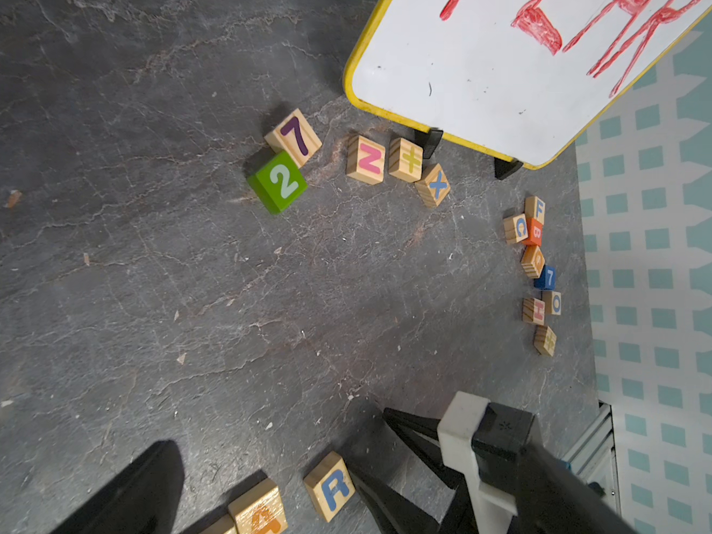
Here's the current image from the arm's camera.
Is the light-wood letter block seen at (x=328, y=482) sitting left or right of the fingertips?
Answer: Looks like left.
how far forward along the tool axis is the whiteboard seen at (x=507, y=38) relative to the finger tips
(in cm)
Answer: About 27 cm along the axis.
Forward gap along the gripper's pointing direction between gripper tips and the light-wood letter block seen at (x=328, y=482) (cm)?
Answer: 10 cm along the approach axis.
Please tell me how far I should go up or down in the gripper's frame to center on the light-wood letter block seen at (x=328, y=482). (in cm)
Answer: In the tool frame, the vertical correction needed to align with the light-wood letter block seen at (x=328, y=482) is 17 cm down.
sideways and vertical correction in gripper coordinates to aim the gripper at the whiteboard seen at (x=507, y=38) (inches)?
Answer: The sideways and vertical offset from the gripper's axis to the whiteboard seen at (x=507, y=38) is 5 in to the right and 4 in up.
